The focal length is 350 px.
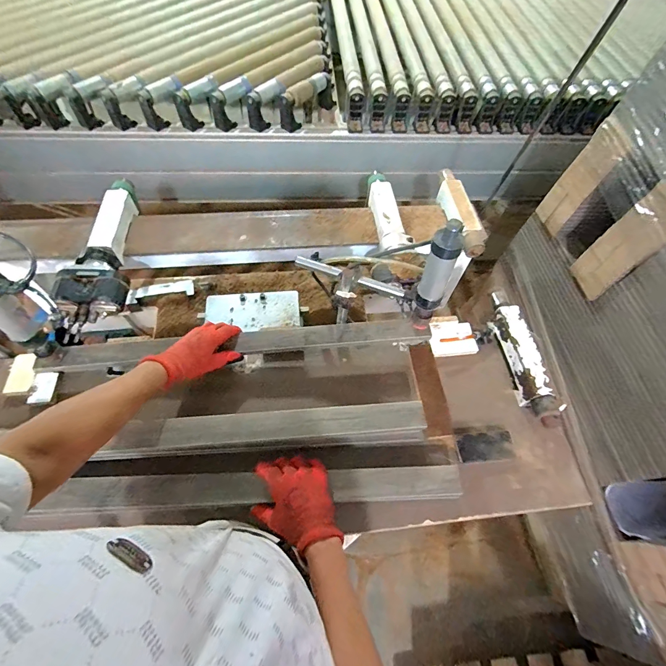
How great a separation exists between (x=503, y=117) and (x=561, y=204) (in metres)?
0.450

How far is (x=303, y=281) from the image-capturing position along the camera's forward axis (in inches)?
45.72

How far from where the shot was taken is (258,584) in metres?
0.341

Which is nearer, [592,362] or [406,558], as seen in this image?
[592,362]

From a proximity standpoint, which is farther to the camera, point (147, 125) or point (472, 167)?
point (472, 167)

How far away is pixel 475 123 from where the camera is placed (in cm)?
129.0

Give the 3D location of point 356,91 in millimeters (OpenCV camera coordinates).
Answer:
(79, -797, 1159)

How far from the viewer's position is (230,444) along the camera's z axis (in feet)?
1.824

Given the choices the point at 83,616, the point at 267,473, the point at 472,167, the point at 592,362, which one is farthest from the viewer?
the point at 472,167

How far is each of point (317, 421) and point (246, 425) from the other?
0.383 ft

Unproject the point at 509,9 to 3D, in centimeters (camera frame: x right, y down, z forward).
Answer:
(83.9, -153.9, 167.0)

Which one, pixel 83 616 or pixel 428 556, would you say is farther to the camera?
pixel 428 556

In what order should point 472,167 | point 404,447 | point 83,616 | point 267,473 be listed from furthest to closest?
point 472,167 > point 404,447 > point 267,473 > point 83,616

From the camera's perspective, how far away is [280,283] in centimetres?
115.9

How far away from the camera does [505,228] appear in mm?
1797

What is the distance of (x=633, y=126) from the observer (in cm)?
85.9

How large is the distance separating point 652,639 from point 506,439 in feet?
2.455

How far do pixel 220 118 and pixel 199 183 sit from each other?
10.03 inches

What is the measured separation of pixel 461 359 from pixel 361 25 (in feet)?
4.828

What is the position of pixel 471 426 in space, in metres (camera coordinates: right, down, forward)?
(0.266, 0.180, 0.676)

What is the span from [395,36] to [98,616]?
1822mm

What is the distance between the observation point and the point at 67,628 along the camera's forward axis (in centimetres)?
17.3

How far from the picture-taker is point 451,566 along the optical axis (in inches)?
50.46
